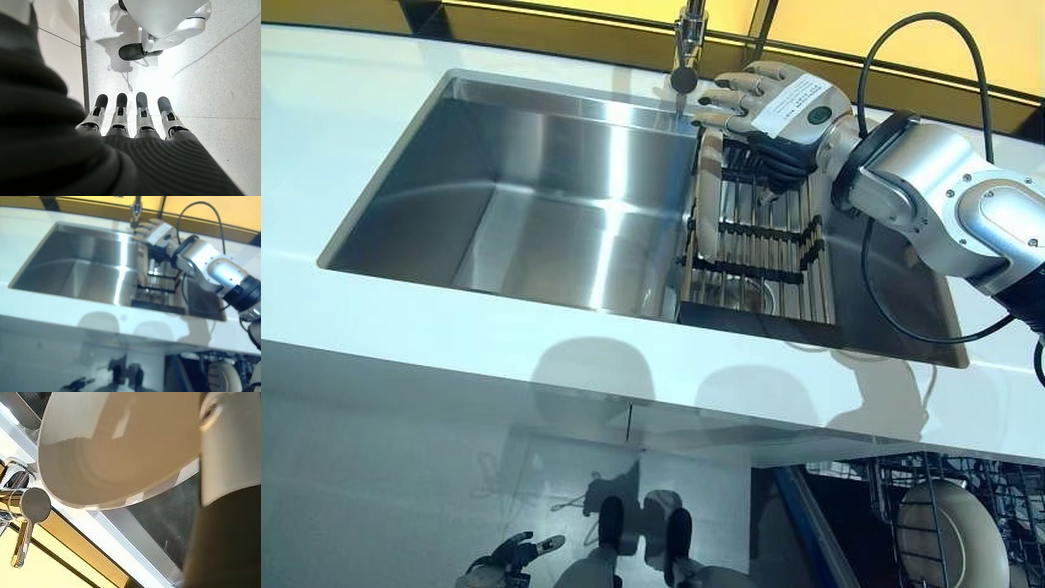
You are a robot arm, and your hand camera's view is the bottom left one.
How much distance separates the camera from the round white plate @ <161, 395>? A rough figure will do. Approx. 239 mm.
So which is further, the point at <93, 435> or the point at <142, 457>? The point at <93, 435>.
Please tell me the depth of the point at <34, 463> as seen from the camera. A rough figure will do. Approx. 382 mm.
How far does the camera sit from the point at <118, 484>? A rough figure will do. Approx. 204 mm.
